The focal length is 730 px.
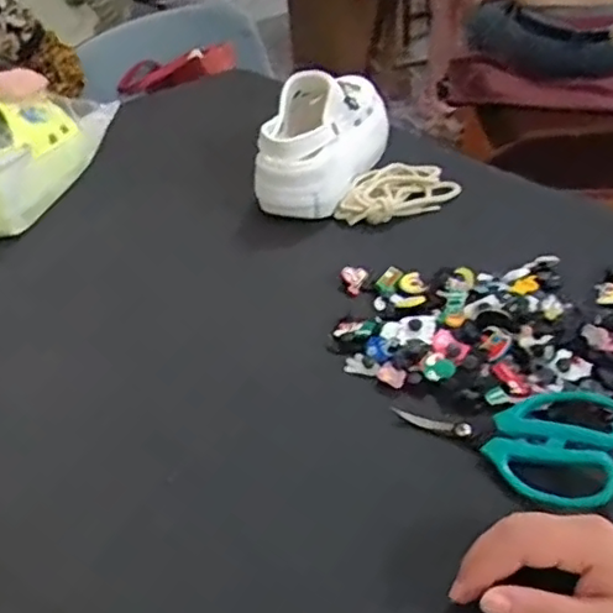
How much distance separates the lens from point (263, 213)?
795mm

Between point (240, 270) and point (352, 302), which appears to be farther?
point (240, 270)

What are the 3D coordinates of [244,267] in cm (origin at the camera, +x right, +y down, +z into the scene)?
(-6.8, -4.3, 79.9)

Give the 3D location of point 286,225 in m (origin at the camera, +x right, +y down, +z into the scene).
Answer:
(-0.022, -0.088, 0.796)

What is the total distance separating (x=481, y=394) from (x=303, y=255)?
315mm

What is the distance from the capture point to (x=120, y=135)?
2.978ft

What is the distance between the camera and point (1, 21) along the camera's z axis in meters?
1.166

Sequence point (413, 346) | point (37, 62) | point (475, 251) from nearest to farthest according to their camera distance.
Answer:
1. point (413, 346)
2. point (475, 251)
3. point (37, 62)

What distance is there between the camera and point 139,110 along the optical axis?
0.917 metres

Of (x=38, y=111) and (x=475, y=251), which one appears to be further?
(x=38, y=111)

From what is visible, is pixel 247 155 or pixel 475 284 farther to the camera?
pixel 247 155

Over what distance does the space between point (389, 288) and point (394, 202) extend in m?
0.150

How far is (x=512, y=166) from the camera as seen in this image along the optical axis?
6.599ft

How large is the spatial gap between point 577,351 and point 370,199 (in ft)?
0.968

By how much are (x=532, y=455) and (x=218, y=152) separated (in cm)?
49.5

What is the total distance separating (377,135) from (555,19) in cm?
179.8

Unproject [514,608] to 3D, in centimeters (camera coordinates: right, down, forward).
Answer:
(10.6, 15.4, 37.0)

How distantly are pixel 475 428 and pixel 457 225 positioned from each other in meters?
0.334

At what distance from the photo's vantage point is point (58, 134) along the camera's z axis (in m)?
0.895

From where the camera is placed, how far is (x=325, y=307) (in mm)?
675

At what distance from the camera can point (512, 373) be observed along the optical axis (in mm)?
542

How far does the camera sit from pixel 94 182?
0.851 m

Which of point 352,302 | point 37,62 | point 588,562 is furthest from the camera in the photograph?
point 37,62
